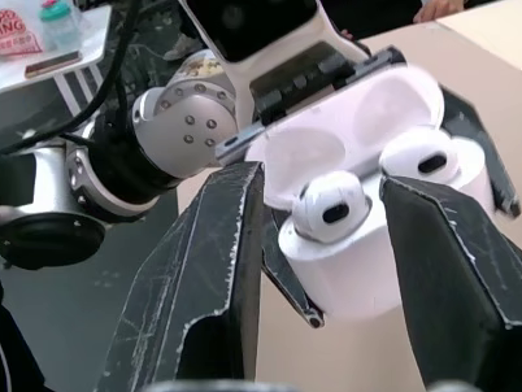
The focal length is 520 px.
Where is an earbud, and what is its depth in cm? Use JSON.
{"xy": [331, 208], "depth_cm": 12.1}
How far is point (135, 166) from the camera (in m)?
0.310
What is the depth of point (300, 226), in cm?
12.2
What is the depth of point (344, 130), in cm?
13.3
